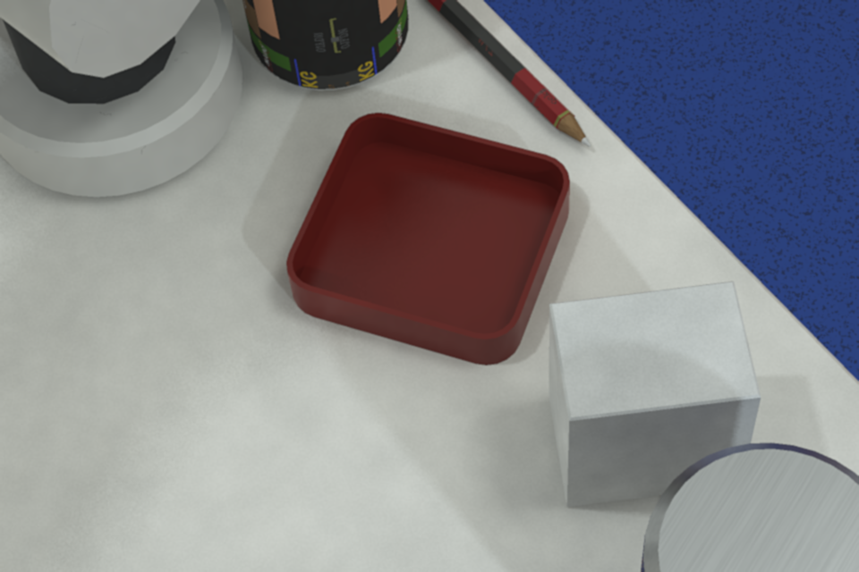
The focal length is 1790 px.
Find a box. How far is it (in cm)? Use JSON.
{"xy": [647, 388], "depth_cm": 57.8}
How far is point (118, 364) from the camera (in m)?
0.67
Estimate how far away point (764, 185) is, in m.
1.47
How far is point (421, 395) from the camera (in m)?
0.66
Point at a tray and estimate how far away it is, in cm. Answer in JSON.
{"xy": [430, 238], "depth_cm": 69.1}
